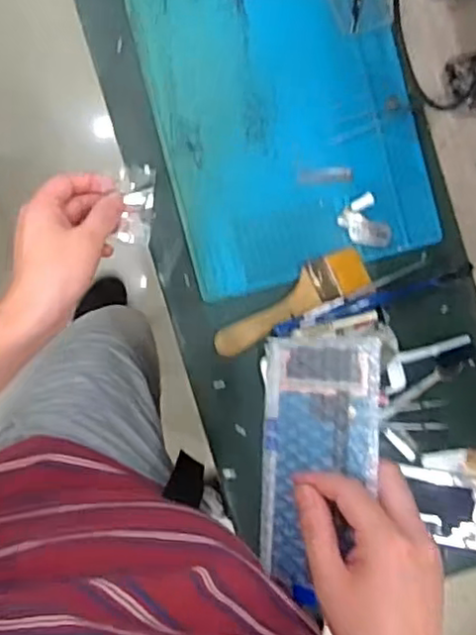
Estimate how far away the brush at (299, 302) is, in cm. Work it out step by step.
Edges: (213, 339), (365, 263)
Actual size parallel to the image plane: about 16.7 cm
Size in pixels = sqrt((365 - 213)^2 + (339 - 263)^2) = 170 px
Focal length: about 660 px
Distance from the camera = focal length * actual size / size in pixels = 660 * 16.7 / 170 = 64.8 cm
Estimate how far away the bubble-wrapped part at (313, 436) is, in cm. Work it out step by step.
Edges: (321, 334), (313, 612)
Actual size parallel to the image plane: about 19.3 cm
Size in pixels = sqrt((321 - 313)^2 + (612 - 334)^2) = 278 px
Distance from the camera = focal length * actual size / size in pixels = 660 * 19.3 / 278 = 45.8 cm
